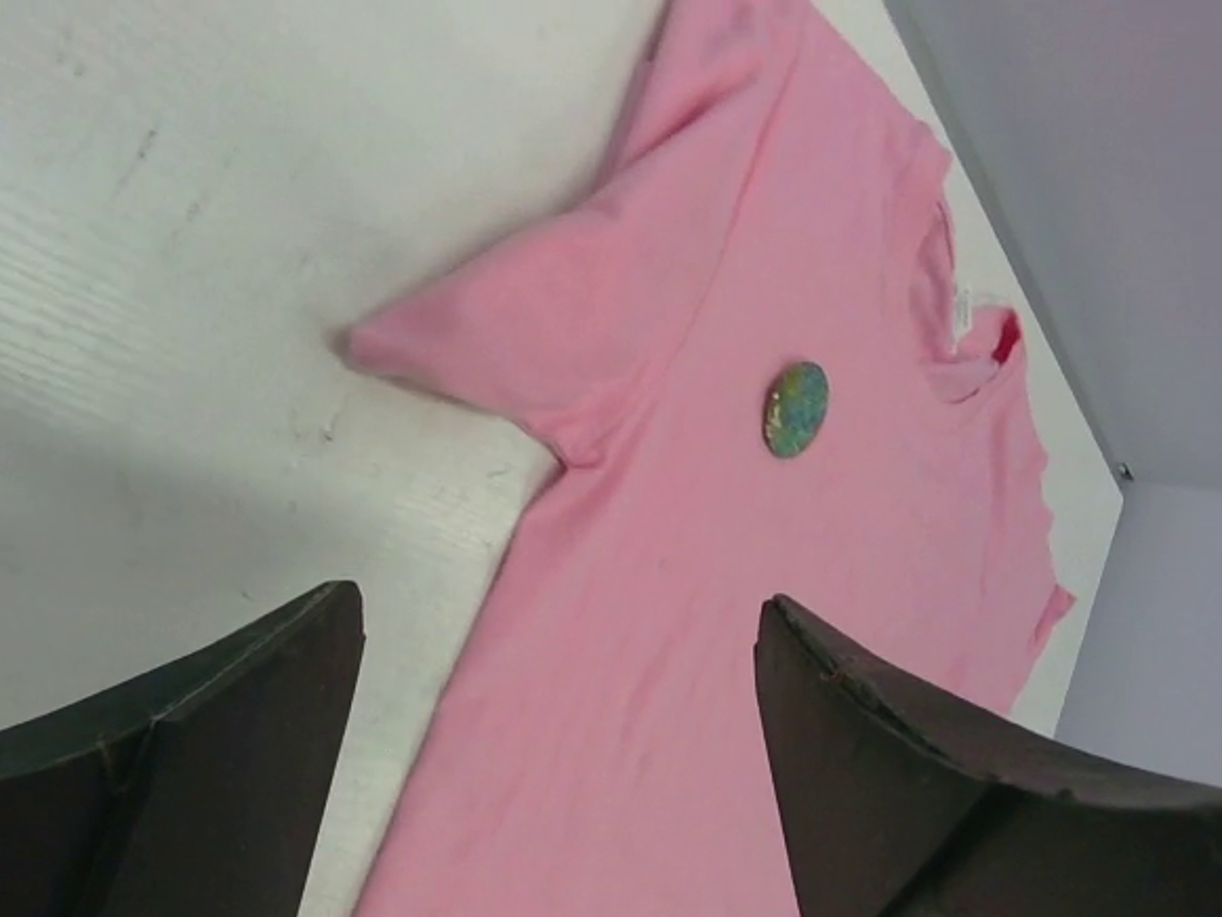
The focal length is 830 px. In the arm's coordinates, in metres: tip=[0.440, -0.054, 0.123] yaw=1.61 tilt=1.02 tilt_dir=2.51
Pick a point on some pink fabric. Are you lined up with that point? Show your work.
Pink fabric: at (583, 846)
Spot straight below the gripper: (303, 534)
Gap right in the image ≈ 0.112 m
Gap up in the image ≈ -0.139 m
Image right, in the arm's axes = (cos(yaw), sin(yaw)) = (cos(1.61), sin(1.61)) = (-0.039, 0.999)
Image up, in the arm's axes = (-sin(yaw), cos(yaw)) = (-0.999, -0.039)
Move = gap right × image right + gap up × image up = 0.112 × (-0.039, 0.999) + (-0.139) × (-0.999, -0.039) = (0.134, 0.117) m
Goal = tip + move = (0.440, -0.054) + (0.134, 0.117) = (0.574, 0.063) m
Length of the move = √(0.134² + 0.117²) = 0.178 m
Lined up (within 0.02 m)? 0.178 ≥ 0.02, so no
